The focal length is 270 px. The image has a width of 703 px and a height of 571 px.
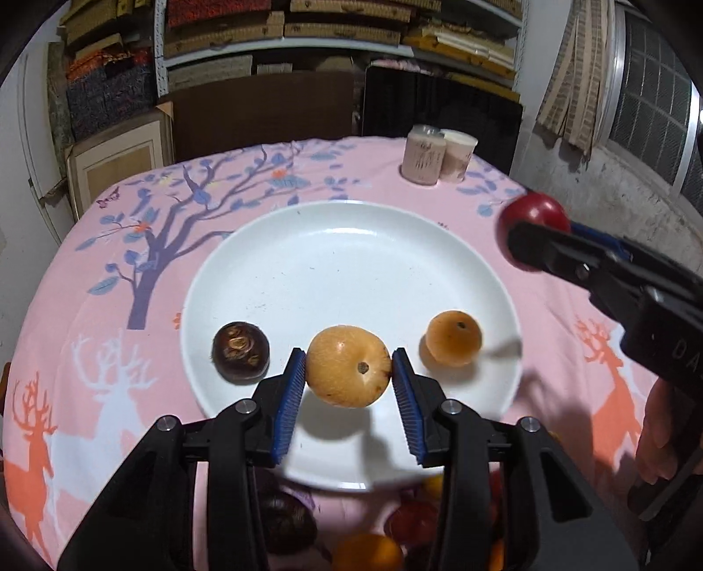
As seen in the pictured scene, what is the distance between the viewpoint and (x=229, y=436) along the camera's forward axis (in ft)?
0.206

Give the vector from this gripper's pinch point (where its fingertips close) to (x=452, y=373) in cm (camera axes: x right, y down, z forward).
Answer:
(7.8, 2.7, 5.1)

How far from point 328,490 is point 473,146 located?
49.7cm

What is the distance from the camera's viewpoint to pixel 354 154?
1.530ft

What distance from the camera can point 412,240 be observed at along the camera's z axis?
269 mm

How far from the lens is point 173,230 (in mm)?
282

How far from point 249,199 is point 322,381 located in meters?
0.310

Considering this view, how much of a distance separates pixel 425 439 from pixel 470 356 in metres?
0.118

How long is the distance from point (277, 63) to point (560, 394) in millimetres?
1403

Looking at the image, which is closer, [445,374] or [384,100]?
[445,374]

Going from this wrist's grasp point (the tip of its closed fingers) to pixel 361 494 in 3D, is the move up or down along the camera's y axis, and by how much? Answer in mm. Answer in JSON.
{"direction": "down", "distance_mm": 89}

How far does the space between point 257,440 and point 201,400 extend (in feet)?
0.277

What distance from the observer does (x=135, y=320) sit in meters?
0.193

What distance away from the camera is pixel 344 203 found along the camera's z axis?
0.275m

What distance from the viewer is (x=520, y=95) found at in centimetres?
108.2

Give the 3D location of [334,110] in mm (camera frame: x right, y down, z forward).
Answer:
(-61, -816, 1041)

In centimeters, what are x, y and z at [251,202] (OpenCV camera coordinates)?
(-12.9, -11.7, 33.5)

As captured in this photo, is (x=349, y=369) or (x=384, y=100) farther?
(x=384, y=100)

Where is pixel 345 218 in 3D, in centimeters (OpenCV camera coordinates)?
(-0.2, -7.4, 27.5)

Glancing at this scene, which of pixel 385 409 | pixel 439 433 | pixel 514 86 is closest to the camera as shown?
pixel 439 433

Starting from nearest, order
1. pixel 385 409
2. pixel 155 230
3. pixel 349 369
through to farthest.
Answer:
pixel 349 369 → pixel 385 409 → pixel 155 230

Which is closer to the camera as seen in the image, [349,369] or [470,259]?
[349,369]

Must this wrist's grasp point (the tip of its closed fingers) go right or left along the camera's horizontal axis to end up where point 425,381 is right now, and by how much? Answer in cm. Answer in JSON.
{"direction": "right", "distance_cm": 2.9}

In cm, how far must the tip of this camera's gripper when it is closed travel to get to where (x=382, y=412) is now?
5.9

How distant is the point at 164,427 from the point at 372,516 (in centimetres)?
13.1

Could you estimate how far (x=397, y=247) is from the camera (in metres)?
0.270

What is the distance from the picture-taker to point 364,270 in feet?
0.821
